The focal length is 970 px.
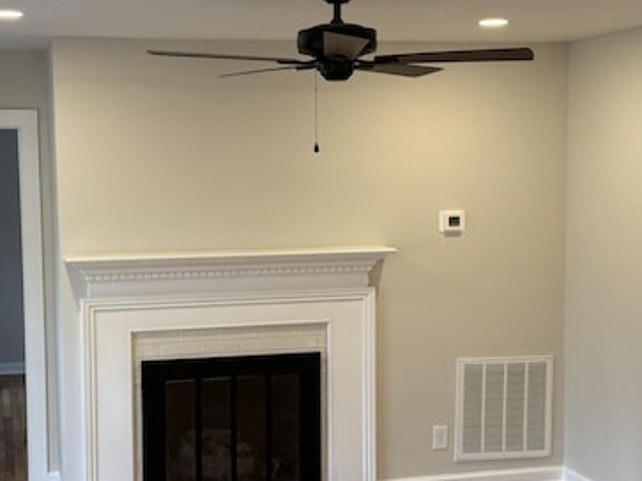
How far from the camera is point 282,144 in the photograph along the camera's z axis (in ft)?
16.4

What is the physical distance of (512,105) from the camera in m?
5.30

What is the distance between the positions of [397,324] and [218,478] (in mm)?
1252

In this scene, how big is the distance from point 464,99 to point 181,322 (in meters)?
1.92

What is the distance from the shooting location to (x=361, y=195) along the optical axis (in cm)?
513

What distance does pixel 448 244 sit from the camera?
5267 mm

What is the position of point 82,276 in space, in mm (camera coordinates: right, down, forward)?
(-1162, 177, 4646)

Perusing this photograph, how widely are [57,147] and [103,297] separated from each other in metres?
0.77

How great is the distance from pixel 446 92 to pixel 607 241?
1143 millimetres

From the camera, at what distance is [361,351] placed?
512cm

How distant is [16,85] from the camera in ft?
16.8

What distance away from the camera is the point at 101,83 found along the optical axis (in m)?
4.72

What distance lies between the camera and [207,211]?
4926 mm

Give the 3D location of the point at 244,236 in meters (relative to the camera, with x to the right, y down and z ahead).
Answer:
(-0.40, -0.02, 5.00)

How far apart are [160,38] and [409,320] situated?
198cm

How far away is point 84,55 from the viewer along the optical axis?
4.68 m

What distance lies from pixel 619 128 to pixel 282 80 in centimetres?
173

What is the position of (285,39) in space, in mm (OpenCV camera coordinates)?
(-179, -1007, 4864)
